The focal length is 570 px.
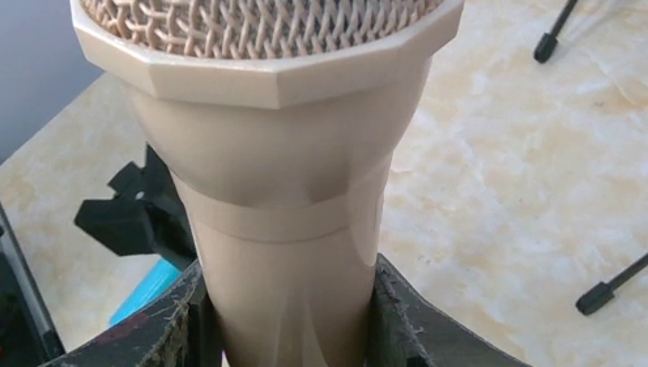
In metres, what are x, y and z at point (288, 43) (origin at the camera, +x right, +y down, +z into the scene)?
(-0.004, -0.016, 0.066)

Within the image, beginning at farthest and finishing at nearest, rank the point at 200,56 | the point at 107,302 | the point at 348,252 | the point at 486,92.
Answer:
the point at 107,302
the point at 486,92
the point at 348,252
the point at 200,56

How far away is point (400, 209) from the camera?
0.44 metres

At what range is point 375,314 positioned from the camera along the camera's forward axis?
0.12 meters

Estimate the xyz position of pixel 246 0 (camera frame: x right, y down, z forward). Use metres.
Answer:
(-0.009, -0.021, 0.064)

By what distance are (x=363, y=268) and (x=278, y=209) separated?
2.7cm

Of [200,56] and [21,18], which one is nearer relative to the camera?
[200,56]

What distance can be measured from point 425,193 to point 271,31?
382 mm

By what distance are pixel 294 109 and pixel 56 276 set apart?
1.831 ft

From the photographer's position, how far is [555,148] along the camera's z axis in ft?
1.36

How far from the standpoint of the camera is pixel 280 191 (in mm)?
81

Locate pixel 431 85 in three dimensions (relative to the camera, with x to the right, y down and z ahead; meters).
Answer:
(0.094, -0.086, 0.498)

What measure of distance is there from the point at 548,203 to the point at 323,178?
34.9 cm

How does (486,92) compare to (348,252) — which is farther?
(486,92)

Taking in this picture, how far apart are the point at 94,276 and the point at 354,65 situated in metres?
0.52

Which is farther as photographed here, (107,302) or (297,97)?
(107,302)

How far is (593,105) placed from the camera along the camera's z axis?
42.2 centimetres

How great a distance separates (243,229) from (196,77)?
30 millimetres

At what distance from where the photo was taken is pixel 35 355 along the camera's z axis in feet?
1.61

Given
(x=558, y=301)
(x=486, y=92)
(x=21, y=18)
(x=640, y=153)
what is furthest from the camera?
(x=21, y=18)

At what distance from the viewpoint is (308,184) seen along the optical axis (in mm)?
81

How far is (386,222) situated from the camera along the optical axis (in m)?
0.44

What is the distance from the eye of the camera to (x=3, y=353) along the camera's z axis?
0.51 m
